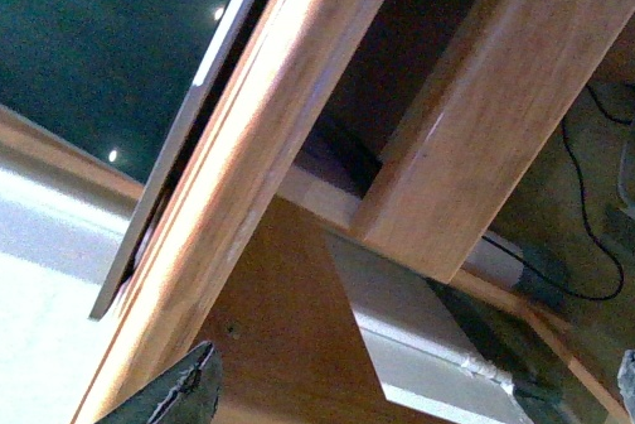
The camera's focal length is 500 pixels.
Aiming the tool tip at the tray at (514, 101) without moving forward requires 4.0 centimetres right and 2.9 centimetres up.
